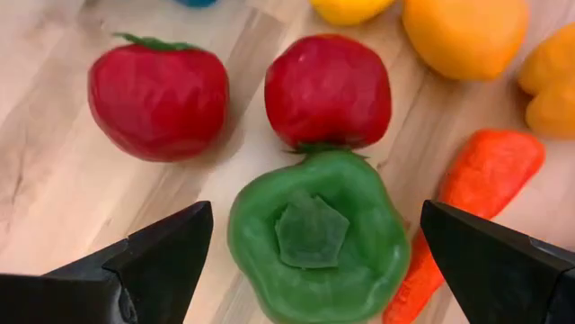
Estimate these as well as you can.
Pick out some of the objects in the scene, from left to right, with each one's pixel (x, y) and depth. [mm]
- red tomato: [154, 104], 127 mm
- green bell pepper: [321, 238], 115 mm
- red tomato: [323, 89], 136 mm
- orange fruit: [461, 40], 161 mm
- orange carrot: [493, 166], 160 mm
- yellow lemon: [552, 112], 170 mm
- yellow lemon: [553, 59], 164 mm

